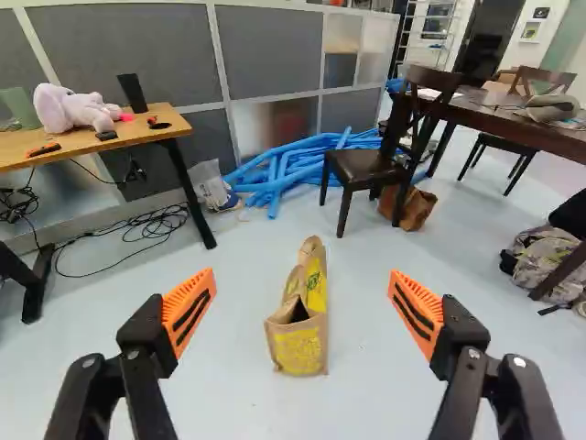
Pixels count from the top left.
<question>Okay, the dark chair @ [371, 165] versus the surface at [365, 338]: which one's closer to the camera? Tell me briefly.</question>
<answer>The surface at [365, 338] is closest.</answer>
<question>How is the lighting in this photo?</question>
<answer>Bright and fairly even</answer>
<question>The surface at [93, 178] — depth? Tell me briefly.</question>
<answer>About 137cm.</answer>
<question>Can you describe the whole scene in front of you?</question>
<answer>I'm looking at a room with a pale floor, with two orange-tipped grippers in the foreground and a brown and yellow paper bag standing between them. A wooden desk with a pink and white plush toy is on the left, and a dark chair and a dark table are on the right. Behind them are a heap of blue tubes and a wall of grey and frosted panels.</answer>
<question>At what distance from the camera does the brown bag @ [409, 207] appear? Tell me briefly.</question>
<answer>145cm or so.</answer>
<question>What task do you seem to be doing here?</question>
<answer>I seem to be reaching towards a brown and yellow paper bag on the floor, perhaps to pick it up.</answer>
